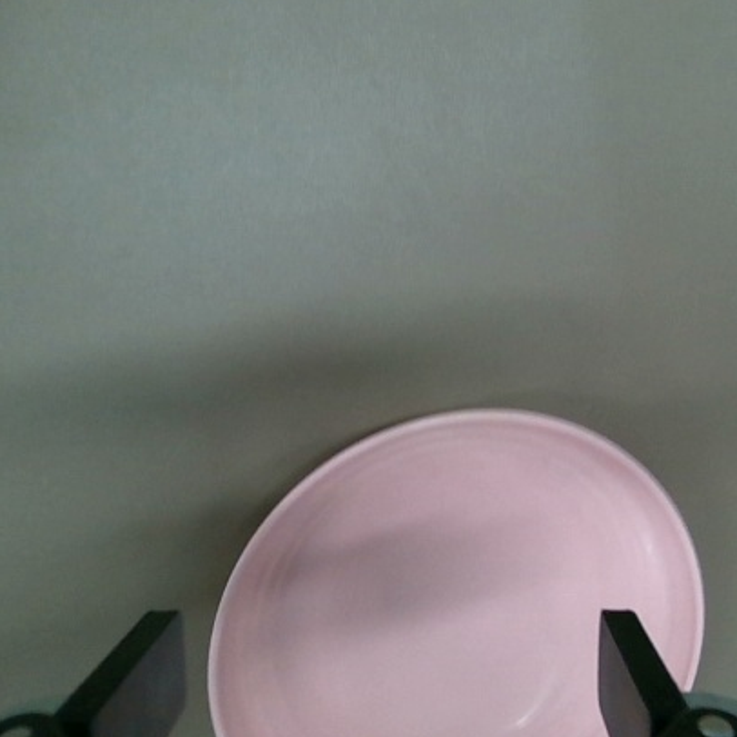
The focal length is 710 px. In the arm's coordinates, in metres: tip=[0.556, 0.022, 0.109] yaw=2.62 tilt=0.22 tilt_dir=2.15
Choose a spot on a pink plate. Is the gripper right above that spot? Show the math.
Pink plate: pixel (405, 638)
Going straight down, the gripper lands at: (356, 474)
Error right in the picture ≈ 0.018 m
Error up in the picture ≈ -0.075 m
Picture right, in the arm's axes = (cos(yaw), sin(yaw)) = (cos(2.62), sin(2.62)) = (-0.867, 0.498)
Picture up, in the arm's axes = (-sin(yaw), cos(yaw)) = (-0.498, -0.867)
Move = error right × picture right + error up × picture up = 0.018 × (-0.867, 0.498) + (-0.075) × (-0.498, -0.867) = (0.022, 0.074) m
Target = tip + move = (0.556, 0.022) + (0.022, 0.074) = (0.578, 0.096) m
Length of the move = √(0.022² + 0.074²) = 0.077 m
Lined up (within 0.02 m)? 0.077 ≥ 0.02, so no
